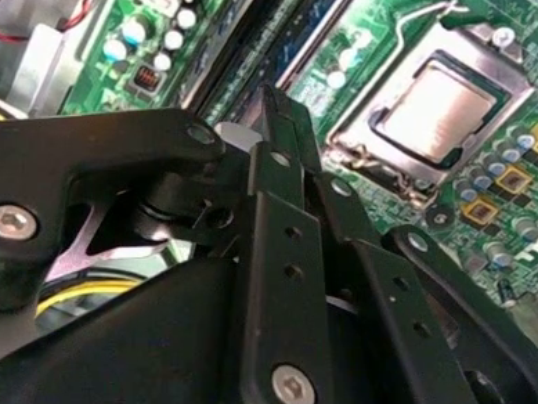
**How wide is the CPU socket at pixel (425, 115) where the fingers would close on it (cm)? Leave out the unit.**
6.4

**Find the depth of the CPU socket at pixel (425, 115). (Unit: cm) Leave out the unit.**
19.7

